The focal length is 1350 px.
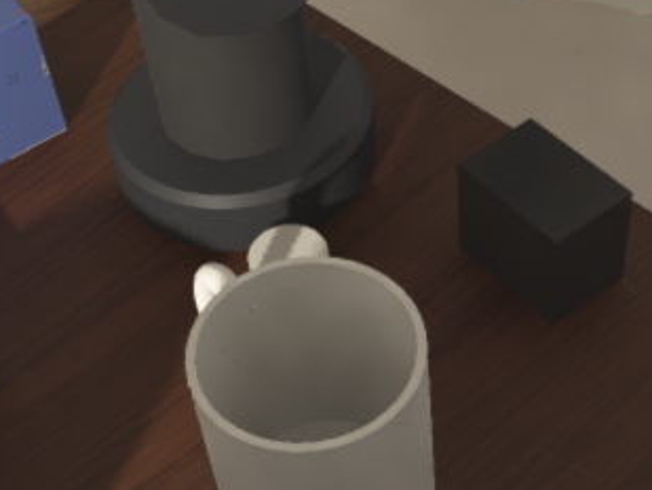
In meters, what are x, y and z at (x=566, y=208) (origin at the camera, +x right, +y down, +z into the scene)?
(0.091, -0.014, 0.523)

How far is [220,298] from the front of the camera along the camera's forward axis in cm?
44.7

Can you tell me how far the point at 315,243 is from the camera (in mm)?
558

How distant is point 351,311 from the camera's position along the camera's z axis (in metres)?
0.469

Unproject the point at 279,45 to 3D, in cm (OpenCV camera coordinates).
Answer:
(-1.9, -8.1, 54.5)

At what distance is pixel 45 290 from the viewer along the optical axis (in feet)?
1.921

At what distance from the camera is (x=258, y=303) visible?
462 millimetres

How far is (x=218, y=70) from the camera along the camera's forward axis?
54.1cm

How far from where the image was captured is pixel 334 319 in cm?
47.5

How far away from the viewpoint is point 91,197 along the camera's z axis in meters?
0.621

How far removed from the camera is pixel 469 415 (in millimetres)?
525
